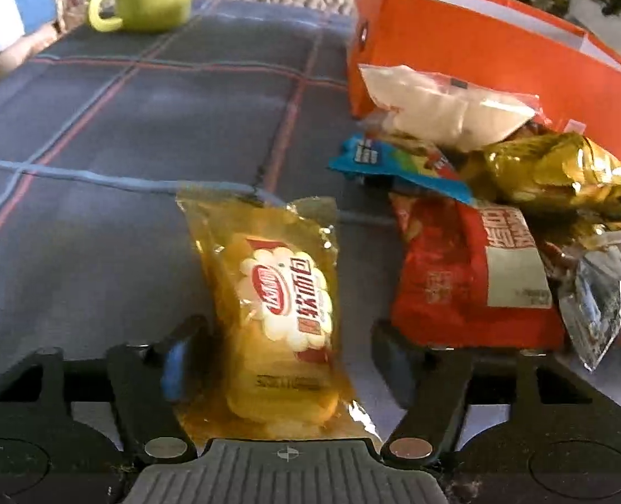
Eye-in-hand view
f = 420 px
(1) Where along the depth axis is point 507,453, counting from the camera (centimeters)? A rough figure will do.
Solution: The camera is 6 cm from point 507,453.
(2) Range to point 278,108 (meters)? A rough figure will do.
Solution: Depth: 0.30 m.
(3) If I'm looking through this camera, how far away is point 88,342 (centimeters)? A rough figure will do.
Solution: Depth: 15 cm.
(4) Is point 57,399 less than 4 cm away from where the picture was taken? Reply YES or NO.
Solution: NO
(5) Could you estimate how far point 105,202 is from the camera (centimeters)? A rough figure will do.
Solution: I'd say 21 cm.
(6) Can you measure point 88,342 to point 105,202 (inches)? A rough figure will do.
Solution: 3 in or so.
